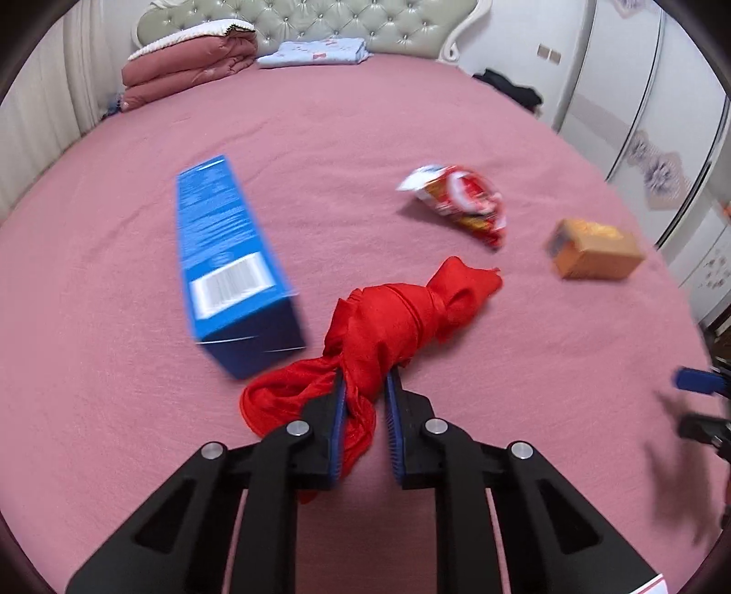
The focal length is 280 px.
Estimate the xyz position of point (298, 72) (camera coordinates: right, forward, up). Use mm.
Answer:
(-229, 676, 777)

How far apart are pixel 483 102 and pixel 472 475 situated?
2.662ft

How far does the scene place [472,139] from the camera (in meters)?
0.339

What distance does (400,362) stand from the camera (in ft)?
0.386

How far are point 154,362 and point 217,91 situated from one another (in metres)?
0.853

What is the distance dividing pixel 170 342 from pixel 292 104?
0.464 m

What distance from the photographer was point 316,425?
80 mm

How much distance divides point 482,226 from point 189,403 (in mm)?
222

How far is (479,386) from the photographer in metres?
0.136

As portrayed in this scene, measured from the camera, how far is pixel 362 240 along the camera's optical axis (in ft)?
0.638

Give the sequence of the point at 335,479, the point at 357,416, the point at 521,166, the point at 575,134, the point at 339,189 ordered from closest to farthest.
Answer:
the point at 335,479, the point at 357,416, the point at 339,189, the point at 521,166, the point at 575,134

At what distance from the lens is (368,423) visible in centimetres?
10.7

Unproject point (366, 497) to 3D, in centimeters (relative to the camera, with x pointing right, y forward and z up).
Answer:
(0.0, 10.2, -8.4)

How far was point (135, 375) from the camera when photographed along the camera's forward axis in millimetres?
120

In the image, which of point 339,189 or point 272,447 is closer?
point 272,447

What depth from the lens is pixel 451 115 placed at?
0.407m

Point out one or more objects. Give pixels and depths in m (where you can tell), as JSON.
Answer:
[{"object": "blue box", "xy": [229, 261], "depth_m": 0.118}, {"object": "pink bed", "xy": [114, 411]}, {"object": "knotted red bag", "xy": [389, 315], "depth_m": 0.110}]

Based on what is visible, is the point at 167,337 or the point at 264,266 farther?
the point at 167,337
